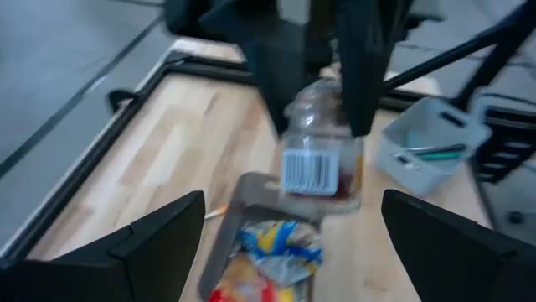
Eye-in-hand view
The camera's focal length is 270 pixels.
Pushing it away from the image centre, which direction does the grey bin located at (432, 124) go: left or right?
Right
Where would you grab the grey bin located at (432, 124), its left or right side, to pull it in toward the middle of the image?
Left
